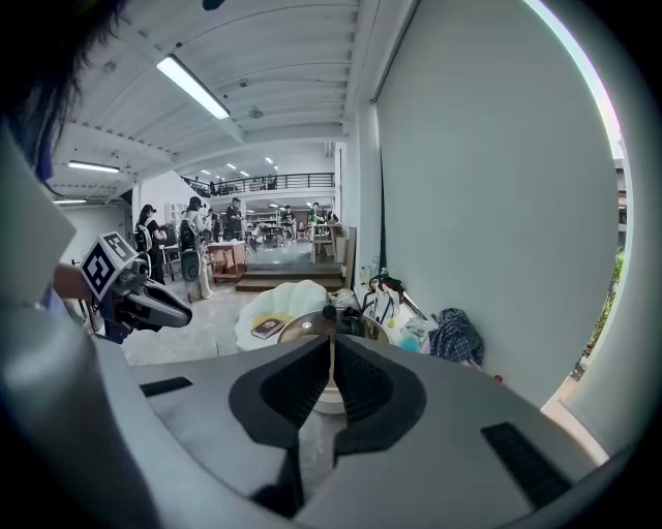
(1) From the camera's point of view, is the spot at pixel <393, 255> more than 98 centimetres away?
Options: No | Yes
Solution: Yes
